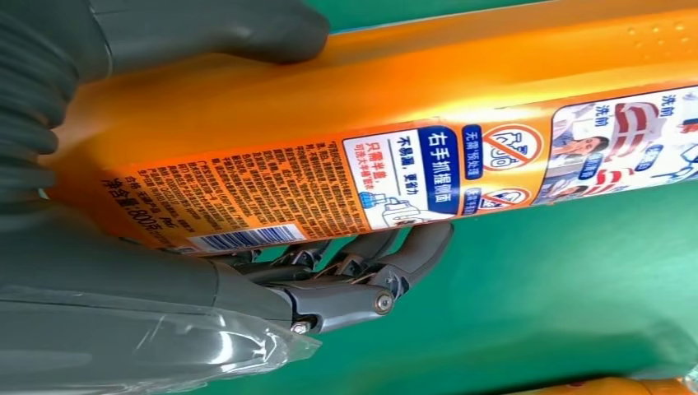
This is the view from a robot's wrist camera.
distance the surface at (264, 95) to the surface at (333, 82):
0.020 m.
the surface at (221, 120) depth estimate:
0.108 m.
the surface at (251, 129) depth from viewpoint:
0.108 m.
